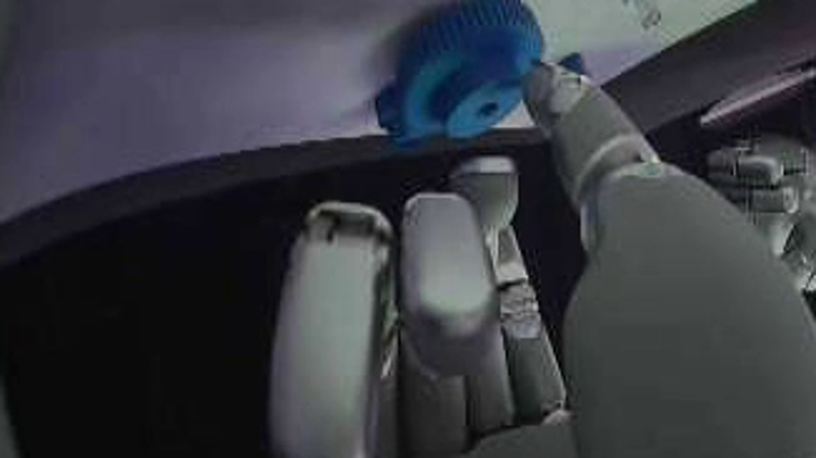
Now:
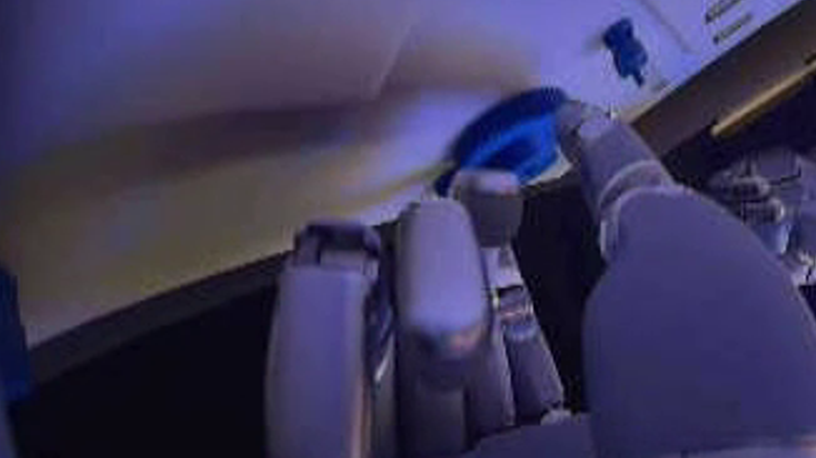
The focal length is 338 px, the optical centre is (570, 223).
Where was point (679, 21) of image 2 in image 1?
out of view
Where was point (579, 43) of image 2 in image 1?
out of view
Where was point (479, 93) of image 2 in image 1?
out of view
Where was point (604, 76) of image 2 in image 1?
out of view
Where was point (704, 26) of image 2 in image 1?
out of view
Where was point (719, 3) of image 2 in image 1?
out of view
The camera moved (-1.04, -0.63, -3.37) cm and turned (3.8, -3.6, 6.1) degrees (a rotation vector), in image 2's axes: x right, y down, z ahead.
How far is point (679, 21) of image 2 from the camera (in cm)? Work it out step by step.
Same point in image 1: out of view, so can't triangulate
Depth ≈ 13.2 cm
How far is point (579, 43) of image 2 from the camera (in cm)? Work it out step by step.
Same point in image 1: out of view, so can't triangulate
Depth ≈ 12.7 cm
